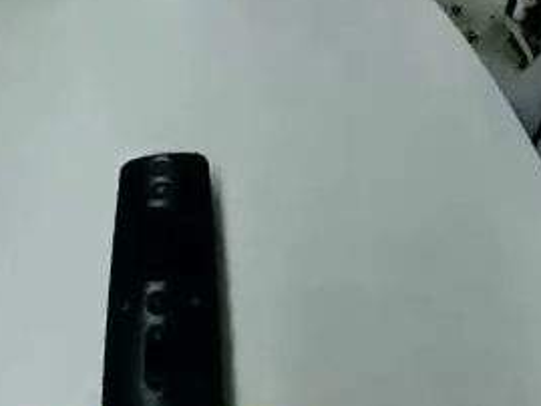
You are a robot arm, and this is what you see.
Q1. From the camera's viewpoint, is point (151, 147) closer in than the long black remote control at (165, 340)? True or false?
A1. false

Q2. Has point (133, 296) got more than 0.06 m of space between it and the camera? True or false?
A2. true

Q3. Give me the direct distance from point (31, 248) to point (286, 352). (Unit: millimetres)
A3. 114

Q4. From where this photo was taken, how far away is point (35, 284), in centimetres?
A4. 15.0

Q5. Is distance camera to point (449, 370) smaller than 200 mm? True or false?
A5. true

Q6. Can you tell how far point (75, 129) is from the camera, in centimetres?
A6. 20.2

